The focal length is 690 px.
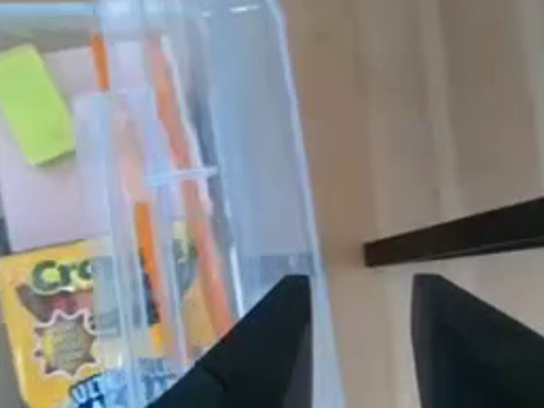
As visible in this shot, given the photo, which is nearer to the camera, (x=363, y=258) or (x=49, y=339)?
(x=49, y=339)

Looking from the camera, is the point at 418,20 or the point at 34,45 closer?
the point at 34,45

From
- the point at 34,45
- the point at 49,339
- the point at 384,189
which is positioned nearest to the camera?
the point at 49,339

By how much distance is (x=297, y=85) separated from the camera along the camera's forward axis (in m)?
0.307

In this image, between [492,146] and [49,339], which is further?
[492,146]

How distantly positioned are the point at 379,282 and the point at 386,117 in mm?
77

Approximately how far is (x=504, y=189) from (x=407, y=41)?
0.284 feet

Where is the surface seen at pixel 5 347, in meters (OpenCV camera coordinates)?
(-0.098, 0.053, 0.255)

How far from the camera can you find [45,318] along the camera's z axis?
229 mm

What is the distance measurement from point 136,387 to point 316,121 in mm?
141

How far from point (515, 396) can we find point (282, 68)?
0.254m

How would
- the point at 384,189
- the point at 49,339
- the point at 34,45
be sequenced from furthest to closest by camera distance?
the point at 384,189
the point at 34,45
the point at 49,339

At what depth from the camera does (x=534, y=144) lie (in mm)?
341

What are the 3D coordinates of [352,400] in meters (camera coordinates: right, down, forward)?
(0.035, 0.084, 0.294)

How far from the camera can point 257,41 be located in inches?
11.92

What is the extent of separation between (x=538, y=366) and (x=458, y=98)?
0.278 metres

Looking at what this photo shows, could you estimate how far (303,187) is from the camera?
30.1 cm

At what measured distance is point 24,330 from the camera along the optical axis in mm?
226

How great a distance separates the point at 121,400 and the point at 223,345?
16.4cm

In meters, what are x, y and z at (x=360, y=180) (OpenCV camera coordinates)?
(0.041, -0.011, 0.310)

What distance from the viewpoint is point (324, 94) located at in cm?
31.0

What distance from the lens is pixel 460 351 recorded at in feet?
0.261

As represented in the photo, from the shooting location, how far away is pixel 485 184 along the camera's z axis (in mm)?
330
